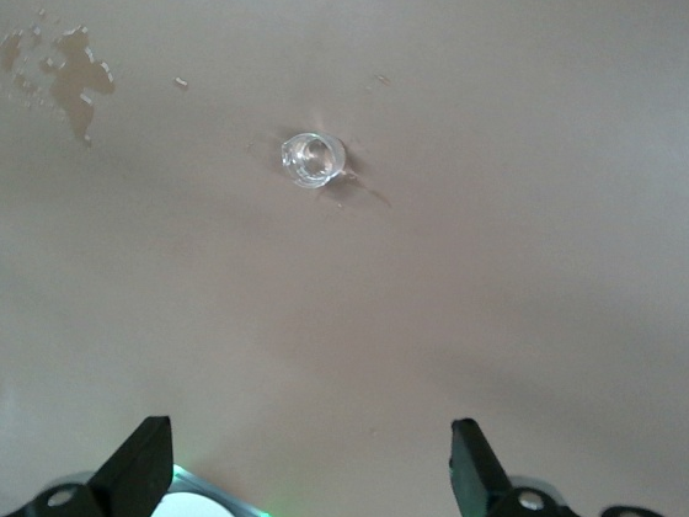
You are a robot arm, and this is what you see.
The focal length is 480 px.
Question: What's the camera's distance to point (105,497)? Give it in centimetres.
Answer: About 11.3 cm

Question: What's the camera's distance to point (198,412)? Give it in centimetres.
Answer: About 60.2 cm

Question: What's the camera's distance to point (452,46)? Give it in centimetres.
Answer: About 42.1 cm

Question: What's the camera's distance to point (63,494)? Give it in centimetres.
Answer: About 10.6 cm

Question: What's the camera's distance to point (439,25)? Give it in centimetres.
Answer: About 41.8 cm

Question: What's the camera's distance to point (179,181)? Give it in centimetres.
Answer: About 51.5 cm

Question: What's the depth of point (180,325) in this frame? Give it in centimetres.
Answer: About 57.0 cm

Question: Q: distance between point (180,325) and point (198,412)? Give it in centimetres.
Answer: About 12.1 cm

